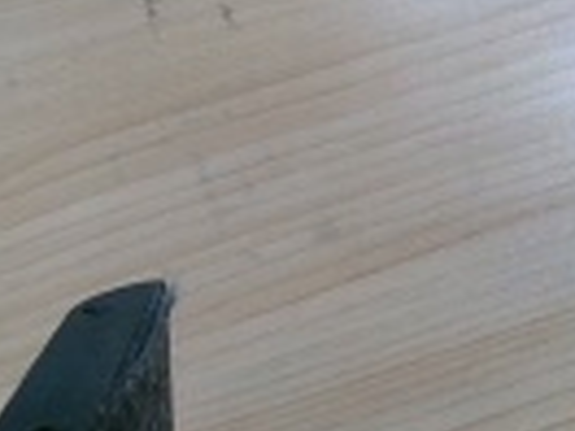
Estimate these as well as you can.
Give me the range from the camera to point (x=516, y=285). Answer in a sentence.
It's roughly 0.181 metres from the lens.
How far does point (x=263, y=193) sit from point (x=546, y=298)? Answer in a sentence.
I'd say 0.068 metres.
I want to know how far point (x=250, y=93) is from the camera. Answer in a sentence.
Its depth is about 0.244 metres.
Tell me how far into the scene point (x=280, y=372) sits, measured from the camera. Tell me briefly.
About 0.173 metres from the camera.
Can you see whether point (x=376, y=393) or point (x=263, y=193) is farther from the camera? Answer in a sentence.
Point (x=263, y=193) is more distant.
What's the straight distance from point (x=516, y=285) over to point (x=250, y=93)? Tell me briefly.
About 0.093 metres apart.
